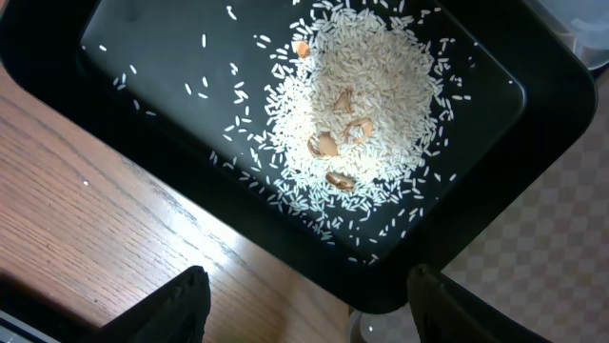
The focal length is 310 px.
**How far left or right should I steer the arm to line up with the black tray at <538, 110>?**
Right by 0.147 m

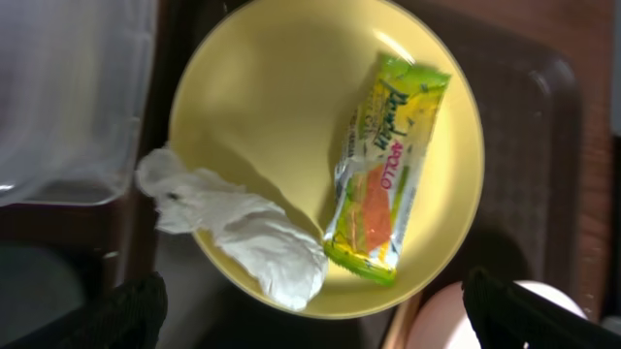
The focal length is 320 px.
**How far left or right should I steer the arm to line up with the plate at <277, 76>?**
Left by 0.020 m

